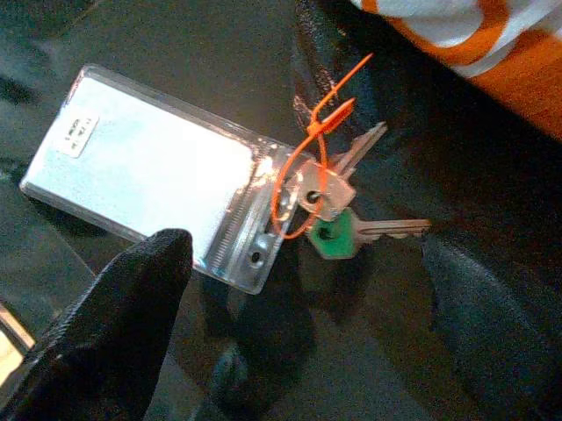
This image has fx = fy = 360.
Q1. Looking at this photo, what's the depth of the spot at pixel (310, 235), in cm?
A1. It's about 14 cm away.

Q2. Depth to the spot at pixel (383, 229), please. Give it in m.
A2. Roughly 0.15 m from the viewpoint.

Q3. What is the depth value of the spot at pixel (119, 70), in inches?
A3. Its depth is about 6 in.

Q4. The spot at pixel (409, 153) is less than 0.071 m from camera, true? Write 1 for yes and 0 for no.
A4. 0

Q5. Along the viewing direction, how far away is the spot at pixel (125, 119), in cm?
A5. That's 14 cm.

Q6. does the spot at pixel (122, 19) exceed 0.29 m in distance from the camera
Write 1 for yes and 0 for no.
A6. 0

